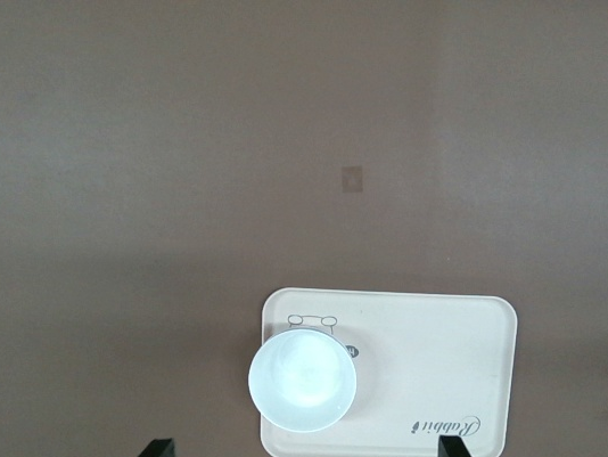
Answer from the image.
Operator: For this image, determine the depth of the white bowl @ (302, 381). I need it in mm.
Robot: 528 millimetres.
Operator: Measure the width of the white bowl @ (302, 381) from the image. I need it in mm.
Robot: 118 millimetres.
